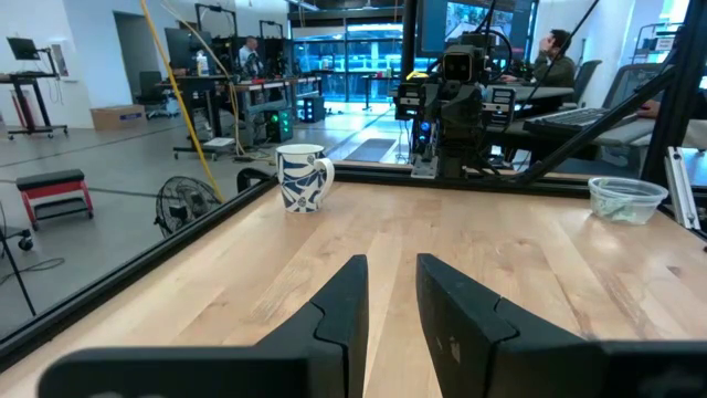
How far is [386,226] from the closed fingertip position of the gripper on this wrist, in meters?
0.469

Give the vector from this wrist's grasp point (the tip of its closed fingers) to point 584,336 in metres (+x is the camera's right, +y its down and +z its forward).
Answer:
(0.204, 0.106, 0.222)

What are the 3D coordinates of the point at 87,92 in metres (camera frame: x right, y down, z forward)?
(-3.656, -1.506, 4.821)

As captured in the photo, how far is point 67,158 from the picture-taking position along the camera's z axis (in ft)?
13.301

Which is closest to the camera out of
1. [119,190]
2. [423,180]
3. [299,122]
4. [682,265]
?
[682,265]

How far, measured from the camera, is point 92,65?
15.834 ft

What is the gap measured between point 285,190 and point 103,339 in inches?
13.38

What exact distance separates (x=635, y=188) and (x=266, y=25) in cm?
474.7

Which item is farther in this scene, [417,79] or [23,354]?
[417,79]

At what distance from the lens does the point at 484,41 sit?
58.0cm

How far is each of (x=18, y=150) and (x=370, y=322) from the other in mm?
5854

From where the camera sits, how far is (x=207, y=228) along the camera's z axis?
555mm

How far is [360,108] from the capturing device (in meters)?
4.897

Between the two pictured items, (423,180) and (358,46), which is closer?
(423,180)

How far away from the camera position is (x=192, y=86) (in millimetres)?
3653

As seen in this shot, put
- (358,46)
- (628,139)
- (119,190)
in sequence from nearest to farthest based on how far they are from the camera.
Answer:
(628,139), (119,190), (358,46)

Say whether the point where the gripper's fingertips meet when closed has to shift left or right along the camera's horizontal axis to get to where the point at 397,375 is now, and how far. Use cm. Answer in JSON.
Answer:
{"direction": "right", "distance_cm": 2.3}

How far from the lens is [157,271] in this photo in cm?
44.5

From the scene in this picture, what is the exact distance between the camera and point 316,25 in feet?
15.395

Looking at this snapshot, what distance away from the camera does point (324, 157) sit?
0.620 metres

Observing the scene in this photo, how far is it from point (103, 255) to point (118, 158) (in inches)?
92.11

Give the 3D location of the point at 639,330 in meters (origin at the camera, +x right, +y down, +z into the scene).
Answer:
(0.273, 0.122, 0.341)

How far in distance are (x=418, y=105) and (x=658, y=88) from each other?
1.341 feet

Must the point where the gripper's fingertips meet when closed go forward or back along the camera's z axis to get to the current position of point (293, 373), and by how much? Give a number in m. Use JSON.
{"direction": "back", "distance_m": 0.074}

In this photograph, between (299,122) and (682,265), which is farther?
(299,122)

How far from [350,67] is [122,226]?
3.346m

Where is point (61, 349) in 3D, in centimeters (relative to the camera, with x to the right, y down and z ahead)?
(-26.7, 13.3, 32.0)
